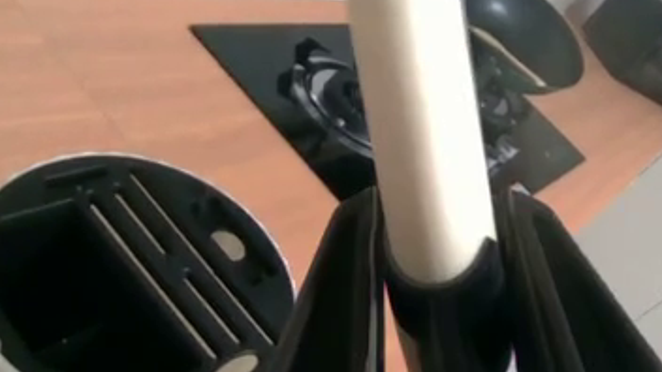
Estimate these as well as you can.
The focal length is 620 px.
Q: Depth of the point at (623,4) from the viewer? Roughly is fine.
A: About 167 cm
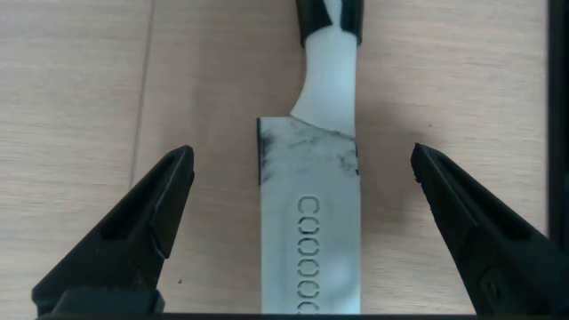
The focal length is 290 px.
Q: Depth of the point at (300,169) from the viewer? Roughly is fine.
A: About 13 cm
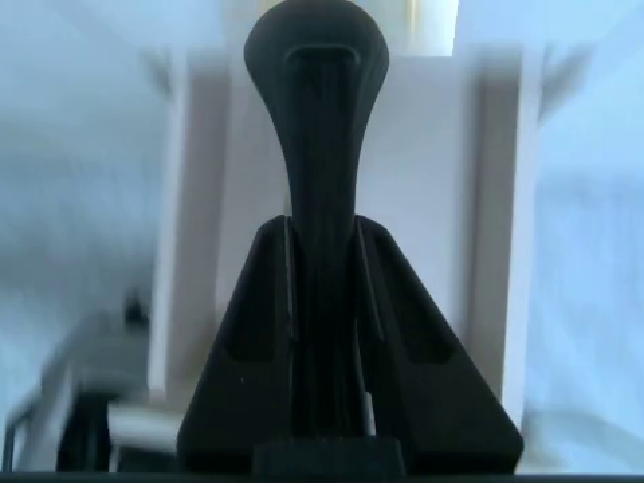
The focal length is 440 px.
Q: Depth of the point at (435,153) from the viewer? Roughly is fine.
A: About 56 cm
